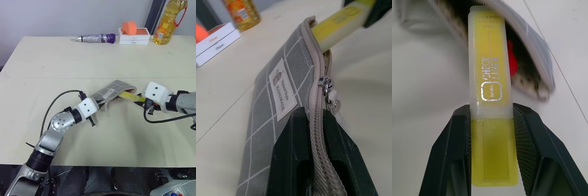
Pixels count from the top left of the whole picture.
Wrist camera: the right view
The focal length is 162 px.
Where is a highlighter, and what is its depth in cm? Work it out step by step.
Position in the image: (490, 73)
Edges: (491, 9), (495, 186)
Size in the image = sqrt((495 - 491)^2 + (186 - 9)^2) = 177 px
Actual size ≈ 10.9 cm
Distance = focal length * actual size / size in the image = 162 * 10.9 / 177 = 10.0 cm
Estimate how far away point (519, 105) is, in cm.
9.0
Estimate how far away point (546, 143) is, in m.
0.061
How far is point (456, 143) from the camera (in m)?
0.063
